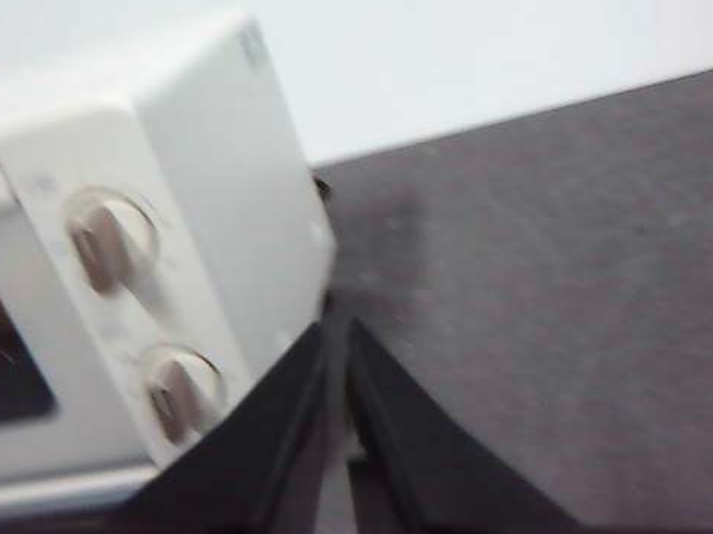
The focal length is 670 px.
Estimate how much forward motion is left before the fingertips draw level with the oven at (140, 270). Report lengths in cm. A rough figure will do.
roughly 14 centimetres
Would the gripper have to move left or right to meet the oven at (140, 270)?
left
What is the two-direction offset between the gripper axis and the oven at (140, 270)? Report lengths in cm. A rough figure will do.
left by 8 centimetres; down by 6 centimetres
